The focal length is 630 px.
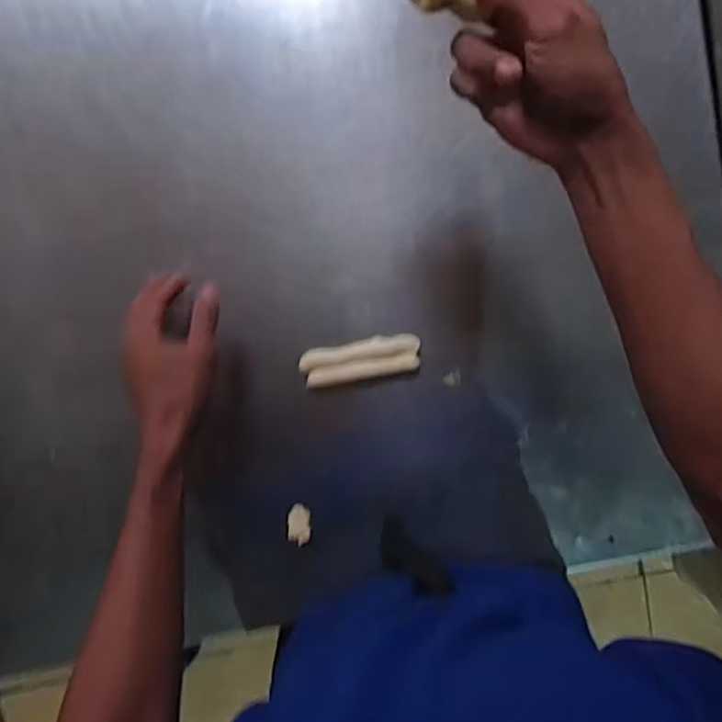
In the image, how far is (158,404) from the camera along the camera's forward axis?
50.0 cm

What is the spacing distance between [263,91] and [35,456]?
0.432 m

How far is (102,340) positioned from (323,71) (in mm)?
343

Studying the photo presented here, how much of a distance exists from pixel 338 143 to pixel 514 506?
1.314ft

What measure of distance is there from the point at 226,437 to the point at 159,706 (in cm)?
26.2

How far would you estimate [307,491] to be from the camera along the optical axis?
655mm

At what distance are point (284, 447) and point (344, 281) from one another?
18.3cm

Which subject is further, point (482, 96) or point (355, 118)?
point (355, 118)

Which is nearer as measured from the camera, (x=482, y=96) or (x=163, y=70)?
(x=482, y=96)

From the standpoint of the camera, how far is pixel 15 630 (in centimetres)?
64.8

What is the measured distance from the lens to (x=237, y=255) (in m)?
0.637

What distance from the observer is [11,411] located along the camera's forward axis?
64.2 cm

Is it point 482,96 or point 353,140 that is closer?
point 482,96

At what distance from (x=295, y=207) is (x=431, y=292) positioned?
16.1cm

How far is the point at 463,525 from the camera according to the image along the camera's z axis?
62.3 cm

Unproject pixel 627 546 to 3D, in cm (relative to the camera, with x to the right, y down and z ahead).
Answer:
(27.6, 19.1, 65.3)

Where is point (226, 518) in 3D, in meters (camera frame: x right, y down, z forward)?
(-0.139, 0.162, 0.650)

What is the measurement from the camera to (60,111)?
0.615 meters

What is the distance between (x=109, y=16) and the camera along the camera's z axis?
604mm

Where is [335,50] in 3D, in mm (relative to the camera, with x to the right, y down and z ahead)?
(-24, -298, 606)

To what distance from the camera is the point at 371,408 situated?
0.648 metres
